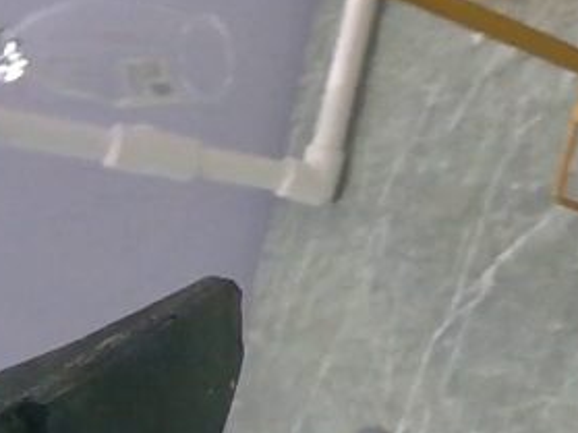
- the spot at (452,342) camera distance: 0.587 m.
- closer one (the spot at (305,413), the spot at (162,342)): The spot at (162,342).
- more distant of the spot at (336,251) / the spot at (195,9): The spot at (195,9).
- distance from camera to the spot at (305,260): 0.826 m.
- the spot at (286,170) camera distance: 0.773 m.
